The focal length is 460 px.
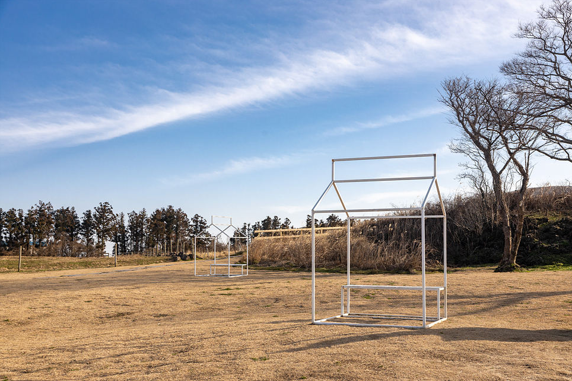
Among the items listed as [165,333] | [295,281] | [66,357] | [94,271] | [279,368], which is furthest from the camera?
[94,271]

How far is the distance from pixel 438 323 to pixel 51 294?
34.0 ft

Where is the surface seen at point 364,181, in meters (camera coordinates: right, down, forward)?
(1.28, -0.15, 7.56)

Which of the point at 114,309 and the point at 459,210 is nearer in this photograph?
the point at 114,309

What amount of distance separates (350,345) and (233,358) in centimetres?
149

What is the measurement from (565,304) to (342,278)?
7566mm

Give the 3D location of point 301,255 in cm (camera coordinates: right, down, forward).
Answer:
(73, 305, 2155)

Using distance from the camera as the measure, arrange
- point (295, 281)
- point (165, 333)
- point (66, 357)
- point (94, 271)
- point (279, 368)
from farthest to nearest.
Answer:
1. point (94, 271)
2. point (295, 281)
3. point (165, 333)
4. point (66, 357)
5. point (279, 368)

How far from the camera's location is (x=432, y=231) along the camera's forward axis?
23267mm

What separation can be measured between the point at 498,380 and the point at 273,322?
162 inches

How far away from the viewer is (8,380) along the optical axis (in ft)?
16.6

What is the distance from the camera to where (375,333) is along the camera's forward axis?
21.4 feet

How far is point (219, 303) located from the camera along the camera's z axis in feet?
35.8

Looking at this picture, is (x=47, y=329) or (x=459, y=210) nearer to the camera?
(x=47, y=329)

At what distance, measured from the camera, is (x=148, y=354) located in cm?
577

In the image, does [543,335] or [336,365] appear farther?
[543,335]

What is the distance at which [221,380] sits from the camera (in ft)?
15.1

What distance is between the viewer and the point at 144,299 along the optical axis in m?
11.7

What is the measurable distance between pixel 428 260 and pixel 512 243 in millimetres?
4429

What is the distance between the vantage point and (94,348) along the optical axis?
6247mm

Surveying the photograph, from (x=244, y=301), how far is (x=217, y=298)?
36.3 inches

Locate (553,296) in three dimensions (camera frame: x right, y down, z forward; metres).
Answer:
(6.19, 2.46, 10.69)

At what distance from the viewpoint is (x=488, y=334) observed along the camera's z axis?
6.31 metres
